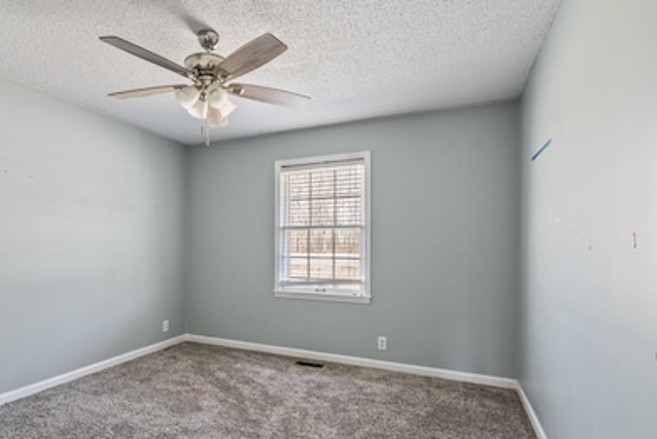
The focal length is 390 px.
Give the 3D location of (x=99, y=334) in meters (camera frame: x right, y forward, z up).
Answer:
(-2.22, 3.42, -1.11)

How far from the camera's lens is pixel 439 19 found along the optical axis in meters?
2.33

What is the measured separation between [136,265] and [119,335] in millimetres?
738

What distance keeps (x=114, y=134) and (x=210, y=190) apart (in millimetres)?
1239

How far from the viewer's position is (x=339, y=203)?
13.7ft

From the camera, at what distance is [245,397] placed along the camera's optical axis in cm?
296

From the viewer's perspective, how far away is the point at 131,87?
9.80 ft

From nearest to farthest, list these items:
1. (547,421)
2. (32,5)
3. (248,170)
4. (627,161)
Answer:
1. (627,161)
2. (32,5)
3. (547,421)
4. (248,170)

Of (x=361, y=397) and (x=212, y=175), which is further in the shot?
(x=212, y=175)

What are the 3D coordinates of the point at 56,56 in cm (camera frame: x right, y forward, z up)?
(-186, 245, 111)

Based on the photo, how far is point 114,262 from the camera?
3.63 meters

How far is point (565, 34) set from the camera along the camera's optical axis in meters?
2.15

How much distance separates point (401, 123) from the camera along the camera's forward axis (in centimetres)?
394

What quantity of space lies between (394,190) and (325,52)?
5.46 feet

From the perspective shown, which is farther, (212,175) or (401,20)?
(212,175)

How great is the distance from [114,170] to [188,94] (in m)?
2.03

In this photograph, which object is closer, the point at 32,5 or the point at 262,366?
the point at 32,5

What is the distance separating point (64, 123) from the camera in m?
3.15

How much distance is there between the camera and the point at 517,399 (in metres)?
3.20

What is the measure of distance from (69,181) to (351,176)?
8.84 feet

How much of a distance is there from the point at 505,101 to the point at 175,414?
3697mm

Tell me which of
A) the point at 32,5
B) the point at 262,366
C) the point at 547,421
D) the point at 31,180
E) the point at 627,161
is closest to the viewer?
the point at 627,161

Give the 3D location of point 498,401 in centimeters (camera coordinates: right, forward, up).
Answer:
(127, 314, -141)
